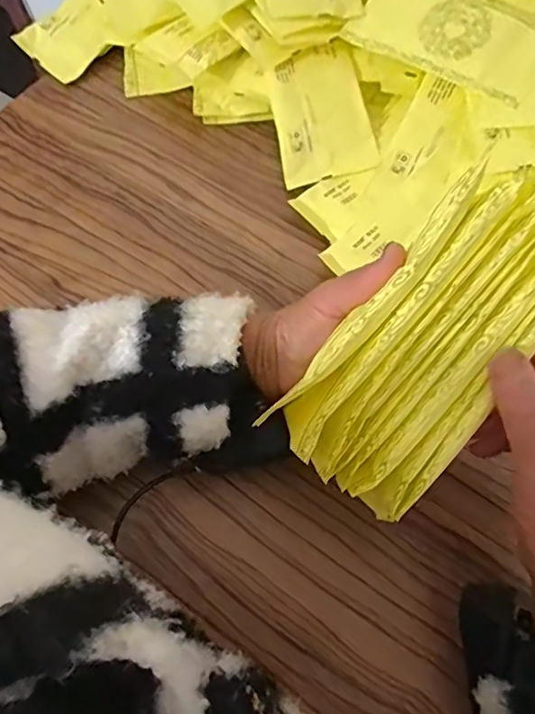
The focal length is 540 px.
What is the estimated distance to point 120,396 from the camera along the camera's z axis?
0.312m

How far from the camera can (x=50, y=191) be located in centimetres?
50.5

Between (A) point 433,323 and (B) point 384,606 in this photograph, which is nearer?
(A) point 433,323

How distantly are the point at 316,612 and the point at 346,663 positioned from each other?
36 mm

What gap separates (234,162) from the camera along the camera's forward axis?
51.8cm

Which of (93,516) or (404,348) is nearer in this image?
(404,348)

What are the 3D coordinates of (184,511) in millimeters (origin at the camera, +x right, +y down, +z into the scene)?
(-59, 111, 380)

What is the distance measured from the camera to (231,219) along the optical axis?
1.592 ft

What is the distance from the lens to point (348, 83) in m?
0.510

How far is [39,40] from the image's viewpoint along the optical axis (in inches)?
22.96

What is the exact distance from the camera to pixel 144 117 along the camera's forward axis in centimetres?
54.7

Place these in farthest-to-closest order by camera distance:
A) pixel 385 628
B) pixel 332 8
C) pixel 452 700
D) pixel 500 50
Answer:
pixel 332 8 → pixel 500 50 → pixel 385 628 → pixel 452 700

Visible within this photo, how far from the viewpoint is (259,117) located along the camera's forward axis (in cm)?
52.6

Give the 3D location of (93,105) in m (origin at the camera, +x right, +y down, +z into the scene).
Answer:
(-0.173, -0.249, 0.556)

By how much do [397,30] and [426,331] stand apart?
362mm

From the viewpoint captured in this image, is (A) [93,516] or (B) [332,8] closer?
(A) [93,516]

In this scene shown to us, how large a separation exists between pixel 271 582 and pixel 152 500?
0.102m

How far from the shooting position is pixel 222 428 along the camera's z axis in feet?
1.026

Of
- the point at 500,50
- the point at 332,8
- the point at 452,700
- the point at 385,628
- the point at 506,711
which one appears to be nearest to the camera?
the point at 506,711

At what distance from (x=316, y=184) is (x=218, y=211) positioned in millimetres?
90

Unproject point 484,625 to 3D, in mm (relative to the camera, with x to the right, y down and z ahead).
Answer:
(116, 143, 274)

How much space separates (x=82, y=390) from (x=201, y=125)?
332 millimetres

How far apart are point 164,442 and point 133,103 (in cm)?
39.2
